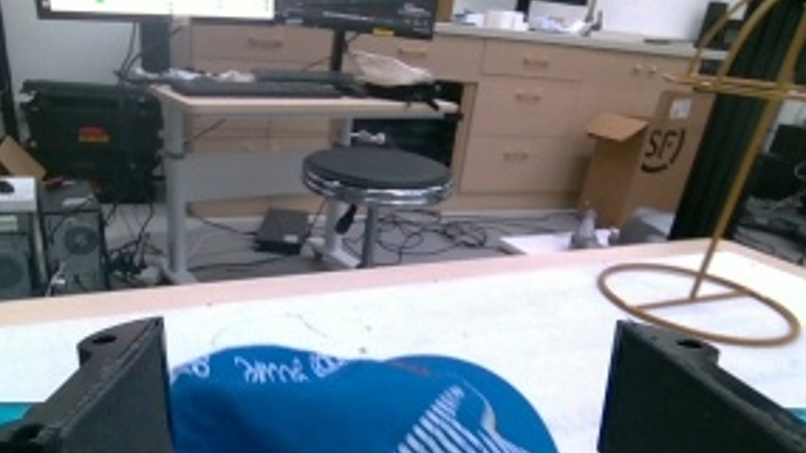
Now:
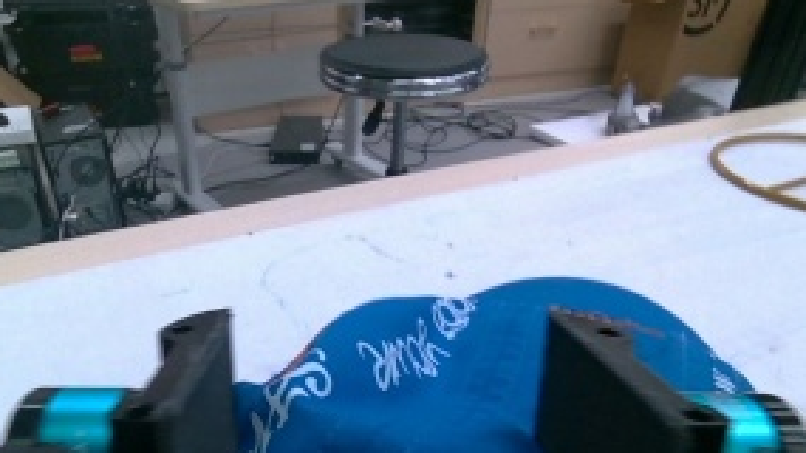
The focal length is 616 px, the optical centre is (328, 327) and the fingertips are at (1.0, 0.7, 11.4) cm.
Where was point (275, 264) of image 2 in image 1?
[225, 330]
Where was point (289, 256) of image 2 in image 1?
[237, 325]
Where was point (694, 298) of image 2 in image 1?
[548, 383]
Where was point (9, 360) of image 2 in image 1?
[2, 382]
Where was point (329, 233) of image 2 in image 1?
[273, 310]
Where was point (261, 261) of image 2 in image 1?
[213, 327]
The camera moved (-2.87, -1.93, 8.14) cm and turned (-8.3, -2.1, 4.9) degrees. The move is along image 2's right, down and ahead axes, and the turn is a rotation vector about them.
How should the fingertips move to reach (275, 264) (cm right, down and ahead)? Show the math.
Same point in image 1: (225, 330)
Lens distortion: small
Corrected for the turn = (225, 330) rotated by (8.3, 2.1, -4.9) degrees = (244, 248)
Disparity in x = 244 - 275 = -31 px
Pixels from centre = 244 - 328 = -84 px
Depth = (focal length × move right - pixels from centre × move ahead) / disparity = (616 × (-2.87) - (-84) × 8.14) / (-31) = (-1767.92 - (-683.76)) / (-31) = -1084.16 / (-31) = 35.0 cm
Right of the camera = (x - centre x) × depth / focal length = (275 - 328) × 35.0 / 616 = -3.0 cm
Down from the camera = (y - centre y) × depth / focal length = (264 - 327) × 35.0 / 616 = -3.6 cm
Offset = (right, down, depth) - fingertips = (-3.0, -3.6, 35.0) - (1.0, 0.7, 11.4) = (-4.0, -4.3, 23.6) cm
Between the fingers? no
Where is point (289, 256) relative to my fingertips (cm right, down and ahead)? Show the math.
Same point in image 1: (237, 325)
Lens distortion: small
Corrected for the turn = (237, 325) rotated by (8.3, 2.1, -4.9) degrees = (255, 242)
Disparity in x = 255 - 289 = -34 px
Pixels from centre = 255 - 328 = -73 px
Depth = (focal length × move right - pixels from centre × move ahead) / disparity = (616 × (-2.87) - (-73) × 8.14) / (-34) = (-1767.92 - (-594.22)) / (-34) = -1173.7 / (-34) = 34.5 cm
Right of the camera = (x - centre x) × depth / focal length = (289 - 328) × 34.5 / 616 = -2.2 cm
Down from the camera = (y - centre y) × depth / focal length = (256 - 327) × 34.5 / 616 = -4.0 cm
Offset = (right, down, depth) - fingertips = (-2.2, -4.0, 34.5) - (1.0, 0.7, 11.4) = (-3.2, -4.7, 23.1) cm
Between the fingers? no
